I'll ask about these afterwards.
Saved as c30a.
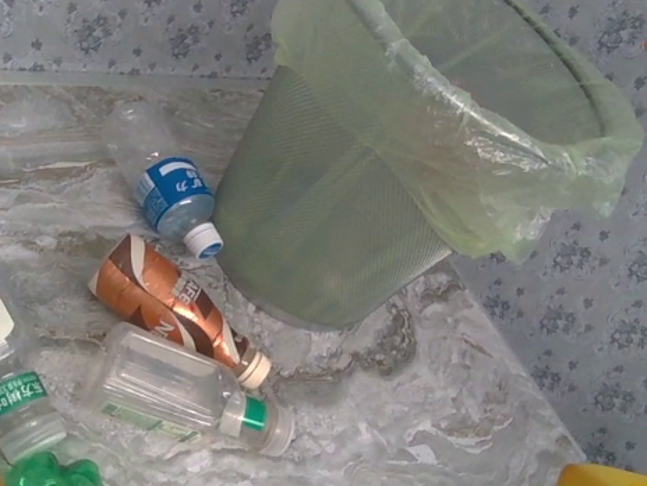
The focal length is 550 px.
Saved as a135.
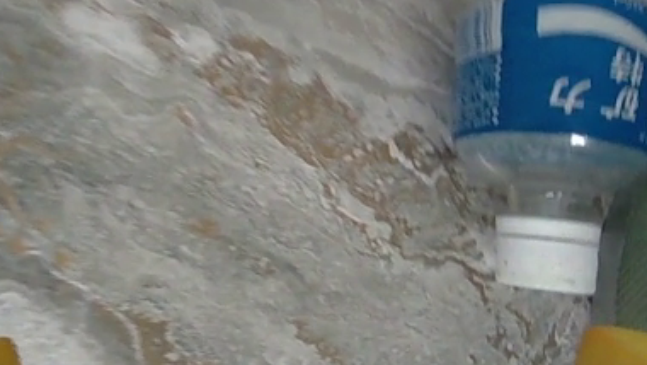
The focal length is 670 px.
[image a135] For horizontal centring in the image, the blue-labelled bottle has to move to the left.
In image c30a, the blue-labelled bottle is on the left.
